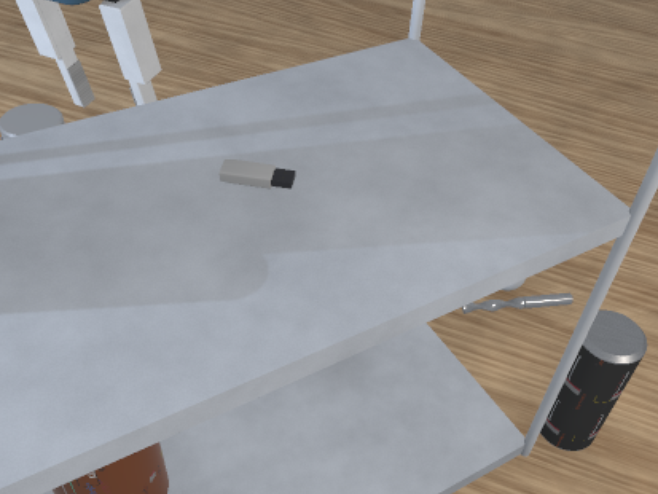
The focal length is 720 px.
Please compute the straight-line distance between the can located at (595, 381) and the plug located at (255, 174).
approximately 0.311 m

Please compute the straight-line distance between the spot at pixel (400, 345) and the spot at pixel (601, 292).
approximately 0.244 m

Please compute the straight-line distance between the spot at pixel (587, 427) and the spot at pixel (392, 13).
approximately 0.816 m

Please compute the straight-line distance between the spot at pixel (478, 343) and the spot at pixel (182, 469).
approximately 0.306 m

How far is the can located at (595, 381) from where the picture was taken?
approximately 0.540 m

